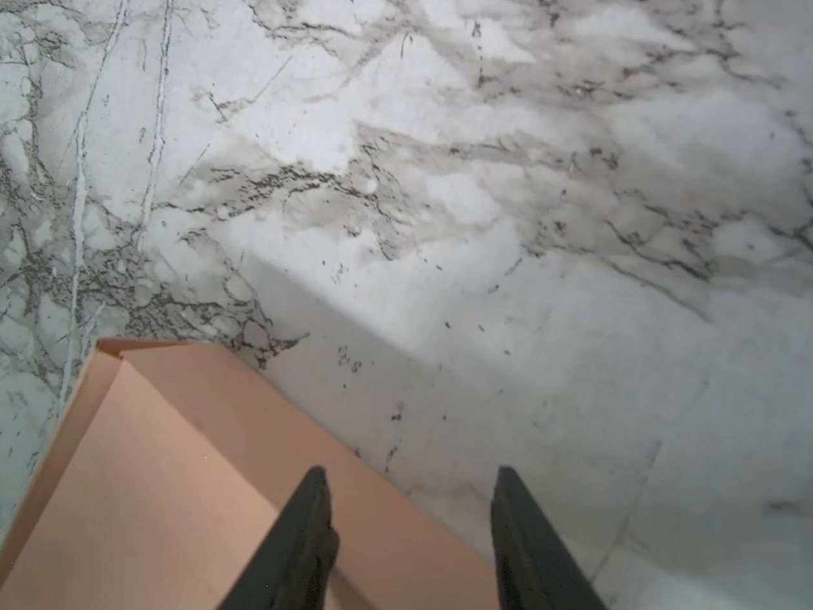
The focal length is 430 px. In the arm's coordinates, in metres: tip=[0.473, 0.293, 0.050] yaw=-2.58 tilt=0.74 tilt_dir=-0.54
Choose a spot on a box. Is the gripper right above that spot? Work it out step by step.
Box: pixel (182, 452)
Spot straight below the gripper: (455, 454)
Gap right in the image ≈ -0.067 m
Gap up in the image ≈ 0.003 m
Image right, in the arm's axes = (cos(yaw), sin(yaw)) = (cos(-2.58), sin(-2.58)) = (-0.846, -0.533)
Image up, in the arm's axes = (-sin(yaw), cos(yaw)) = (0.533, -0.846)
Move = gap right × image right + gap up × image up = -0.067 × (-0.846, -0.533) + 0.003 × (0.533, -0.846) = (0.058, 0.033) m
Target = tip + move = (0.473, 0.293) + (0.058, 0.033) = (0.531, 0.326) m
Distance to move = √(0.058² + 0.033²) = 0.067 m
Lined up (within 0.02 m)? 0.067 ≥ 0.02, so no
